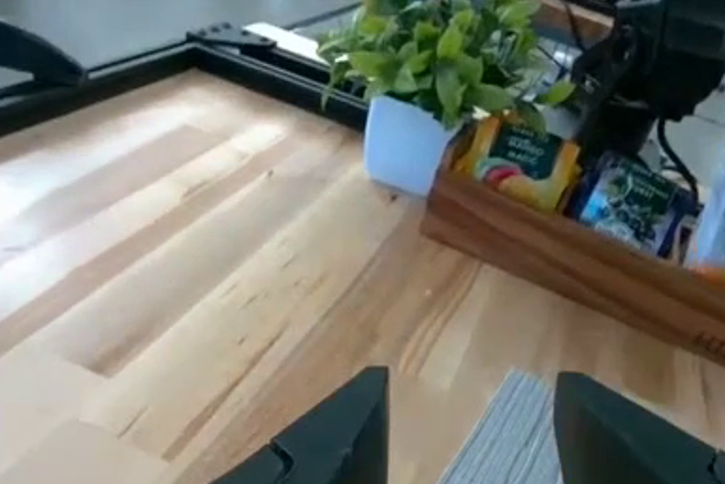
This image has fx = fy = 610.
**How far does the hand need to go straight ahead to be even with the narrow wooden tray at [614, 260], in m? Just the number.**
0.273

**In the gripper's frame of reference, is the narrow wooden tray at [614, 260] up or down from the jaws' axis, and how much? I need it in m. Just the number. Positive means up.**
-0.056

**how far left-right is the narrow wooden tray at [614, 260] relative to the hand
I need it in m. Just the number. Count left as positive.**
-0.106

